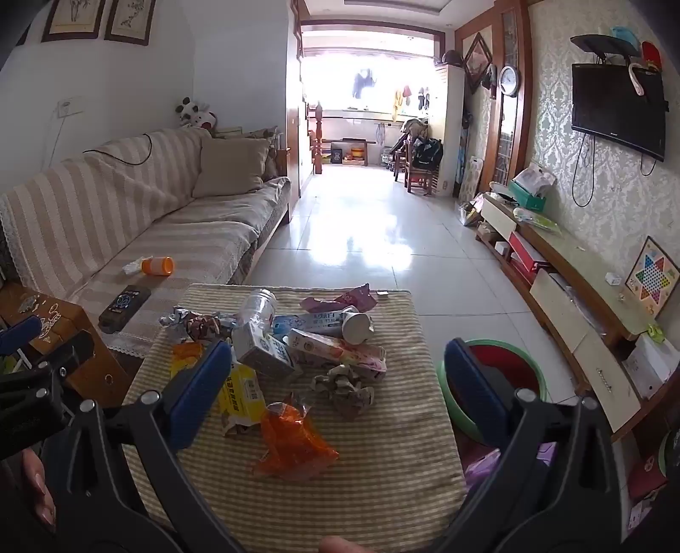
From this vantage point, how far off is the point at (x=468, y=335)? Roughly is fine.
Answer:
~1.1 m
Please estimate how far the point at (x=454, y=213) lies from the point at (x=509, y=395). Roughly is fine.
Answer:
~2.7 m
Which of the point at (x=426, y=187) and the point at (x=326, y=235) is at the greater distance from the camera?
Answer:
the point at (x=426, y=187)
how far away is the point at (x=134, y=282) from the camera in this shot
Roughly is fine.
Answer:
~0.7 m
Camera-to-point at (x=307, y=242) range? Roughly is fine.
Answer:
~1.8 m
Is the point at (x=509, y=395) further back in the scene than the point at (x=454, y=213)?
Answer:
nope
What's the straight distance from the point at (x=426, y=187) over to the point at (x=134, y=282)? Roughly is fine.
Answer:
~3.1 m
